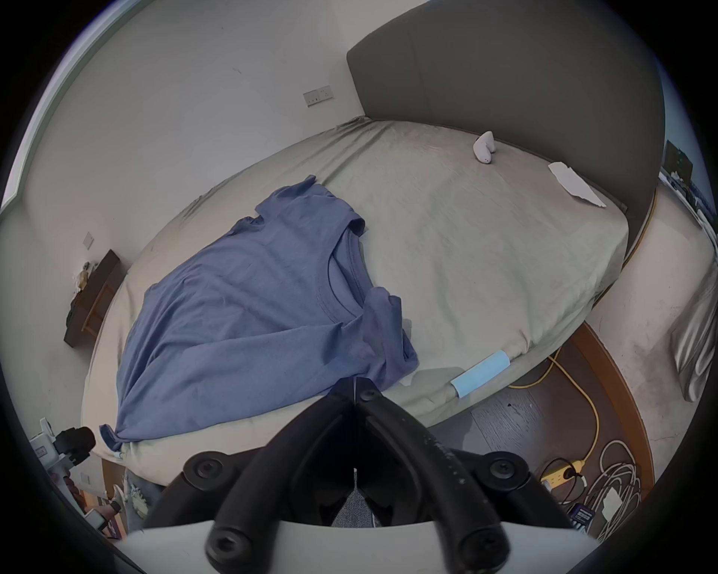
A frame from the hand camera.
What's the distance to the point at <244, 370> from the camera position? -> 19.6 cm
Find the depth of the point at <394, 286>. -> 22.7 cm
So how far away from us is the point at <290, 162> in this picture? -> 75.3 cm
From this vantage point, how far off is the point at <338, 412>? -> 7.3 cm
